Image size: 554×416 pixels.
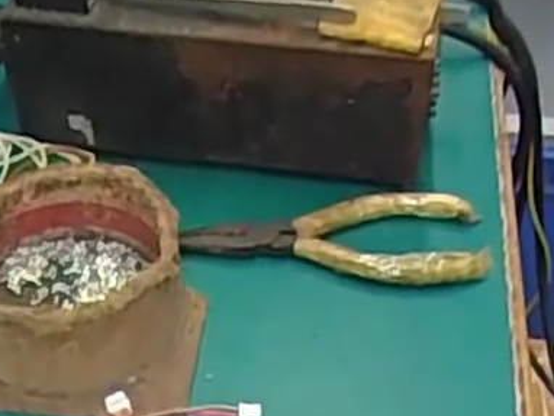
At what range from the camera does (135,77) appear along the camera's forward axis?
1.380ft

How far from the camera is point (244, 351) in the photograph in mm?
371

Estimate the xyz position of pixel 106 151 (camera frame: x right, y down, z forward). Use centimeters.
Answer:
(-7.6, -2.5, 44.9)

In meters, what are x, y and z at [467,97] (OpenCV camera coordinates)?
(0.100, -0.058, 0.535)

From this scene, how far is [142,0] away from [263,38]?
0.054 meters

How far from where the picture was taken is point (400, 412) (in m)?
0.359

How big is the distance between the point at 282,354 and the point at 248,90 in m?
0.113

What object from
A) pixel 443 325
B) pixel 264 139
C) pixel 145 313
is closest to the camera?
pixel 145 313

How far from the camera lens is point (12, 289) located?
38.5 centimetres

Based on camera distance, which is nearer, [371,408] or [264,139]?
[371,408]

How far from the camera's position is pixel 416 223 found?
0.427 metres

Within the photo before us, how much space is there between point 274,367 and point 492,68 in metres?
0.231

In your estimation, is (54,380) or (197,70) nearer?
(54,380)

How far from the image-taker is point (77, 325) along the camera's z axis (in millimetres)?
325

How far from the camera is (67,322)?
0.324 metres

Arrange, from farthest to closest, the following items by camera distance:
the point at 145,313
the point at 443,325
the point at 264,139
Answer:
the point at 264,139
the point at 443,325
the point at 145,313

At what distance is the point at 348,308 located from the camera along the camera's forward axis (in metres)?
0.390

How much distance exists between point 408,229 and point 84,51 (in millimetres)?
154

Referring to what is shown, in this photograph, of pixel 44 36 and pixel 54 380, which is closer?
pixel 54 380

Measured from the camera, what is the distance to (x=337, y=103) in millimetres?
415

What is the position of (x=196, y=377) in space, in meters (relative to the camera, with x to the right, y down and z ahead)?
(-0.029, 0.062, 0.363)

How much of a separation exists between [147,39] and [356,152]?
0.099 metres

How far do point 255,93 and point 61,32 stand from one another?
0.083 meters
